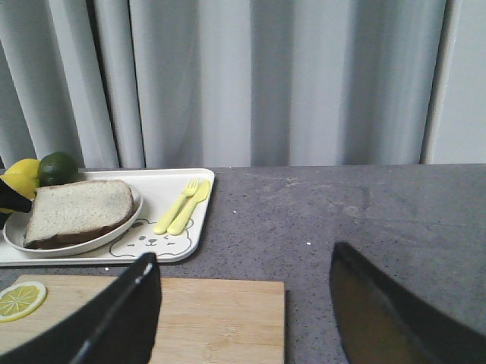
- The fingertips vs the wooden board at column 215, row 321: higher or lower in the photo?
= higher
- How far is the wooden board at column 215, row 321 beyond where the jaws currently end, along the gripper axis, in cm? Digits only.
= 20.5
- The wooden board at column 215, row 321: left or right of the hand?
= left
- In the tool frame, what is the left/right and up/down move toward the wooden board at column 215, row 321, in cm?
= left 3.0, down 20.4
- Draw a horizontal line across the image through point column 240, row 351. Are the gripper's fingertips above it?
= yes
